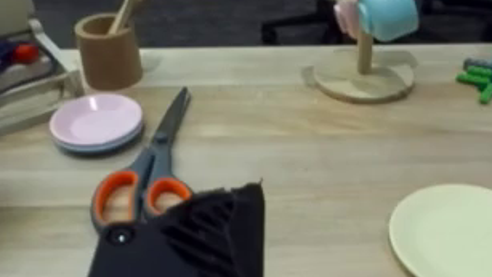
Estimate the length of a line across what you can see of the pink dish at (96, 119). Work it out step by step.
Real span ≈ 8.0 cm
Edges: (50, 119), (141, 119)
Span in the image = 141 − 50 = 91 px
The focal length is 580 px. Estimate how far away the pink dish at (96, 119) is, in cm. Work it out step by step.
Depth = focal length × real span / span in the image = 580 × 8.0 / 91 = 51.0 cm
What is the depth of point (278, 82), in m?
0.60
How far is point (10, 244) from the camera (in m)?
0.42
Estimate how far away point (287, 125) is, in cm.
53.3
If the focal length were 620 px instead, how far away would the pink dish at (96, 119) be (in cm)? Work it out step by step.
Depth = focal length × real span / span in the image = 620 × 8.0 / 91 = 54.5 cm
